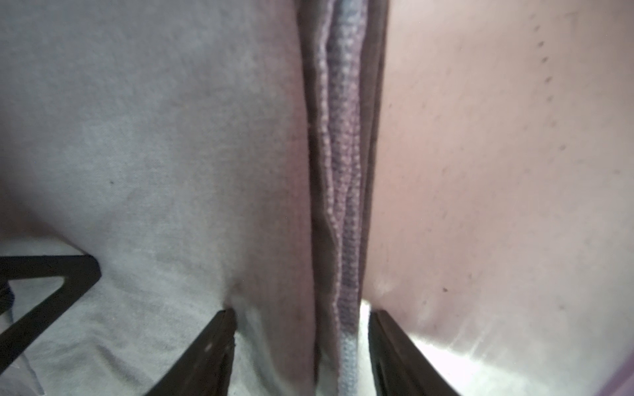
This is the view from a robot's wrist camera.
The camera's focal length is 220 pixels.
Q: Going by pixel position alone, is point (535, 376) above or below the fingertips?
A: below
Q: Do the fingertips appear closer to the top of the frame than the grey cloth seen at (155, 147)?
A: no
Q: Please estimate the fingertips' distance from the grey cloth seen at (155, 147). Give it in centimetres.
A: 9.1 cm
